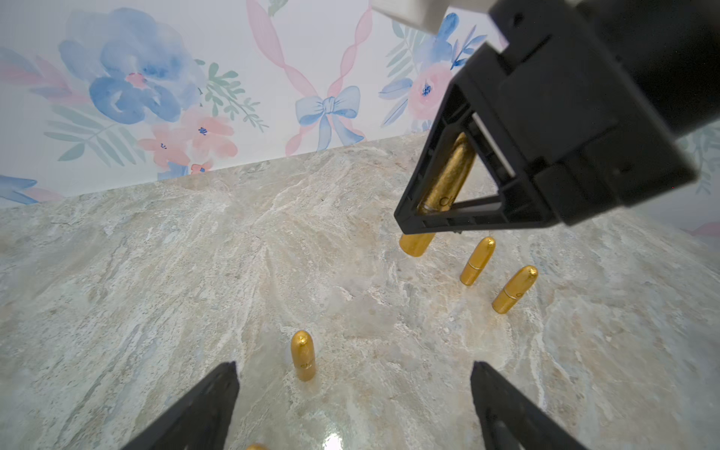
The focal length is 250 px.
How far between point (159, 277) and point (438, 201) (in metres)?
0.336

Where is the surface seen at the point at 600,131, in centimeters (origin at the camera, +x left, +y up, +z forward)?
(-6.2, 2.3, 6.4)

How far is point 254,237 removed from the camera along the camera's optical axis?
1.183 feet

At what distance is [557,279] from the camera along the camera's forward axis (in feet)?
1.143

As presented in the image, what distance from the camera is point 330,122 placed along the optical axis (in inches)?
21.30

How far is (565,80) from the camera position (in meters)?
0.066

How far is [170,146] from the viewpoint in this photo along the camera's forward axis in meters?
0.434

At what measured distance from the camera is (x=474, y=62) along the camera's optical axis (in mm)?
88

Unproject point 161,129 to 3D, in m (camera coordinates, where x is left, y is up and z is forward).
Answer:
(0.318, 0.152, 0.415)

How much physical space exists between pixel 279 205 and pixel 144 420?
27.8 centimetres

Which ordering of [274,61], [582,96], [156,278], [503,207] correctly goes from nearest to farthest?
1. [582,96]
2. [503,207]
3. [156,278]
4. [274,61]

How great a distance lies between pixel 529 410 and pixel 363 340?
0.716 ft

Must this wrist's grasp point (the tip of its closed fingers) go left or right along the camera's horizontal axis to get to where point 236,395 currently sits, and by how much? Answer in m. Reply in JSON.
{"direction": "left", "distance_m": 0.045}

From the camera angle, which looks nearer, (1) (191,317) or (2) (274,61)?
(1) (191,317)

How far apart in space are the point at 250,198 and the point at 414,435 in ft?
1.210

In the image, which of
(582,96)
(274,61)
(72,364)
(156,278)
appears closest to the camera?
(582,96)

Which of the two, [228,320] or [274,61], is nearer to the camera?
[228,320]

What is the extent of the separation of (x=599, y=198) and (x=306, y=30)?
0.487 metres

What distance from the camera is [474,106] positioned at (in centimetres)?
9.2

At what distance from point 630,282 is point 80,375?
0.654m

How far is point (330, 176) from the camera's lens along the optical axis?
0.476 metres

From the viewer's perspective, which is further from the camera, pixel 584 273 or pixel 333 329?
pixel 584 273

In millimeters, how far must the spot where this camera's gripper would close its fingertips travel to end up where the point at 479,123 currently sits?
103

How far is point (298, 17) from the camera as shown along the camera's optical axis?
16.07 inches

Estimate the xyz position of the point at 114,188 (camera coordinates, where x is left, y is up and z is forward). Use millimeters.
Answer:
(406, 63, 426)

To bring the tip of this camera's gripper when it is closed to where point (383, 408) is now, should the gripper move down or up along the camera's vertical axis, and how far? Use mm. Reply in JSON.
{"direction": "down", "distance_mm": 104}

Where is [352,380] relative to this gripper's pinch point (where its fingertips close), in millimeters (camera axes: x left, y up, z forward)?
(2, -88, 150)
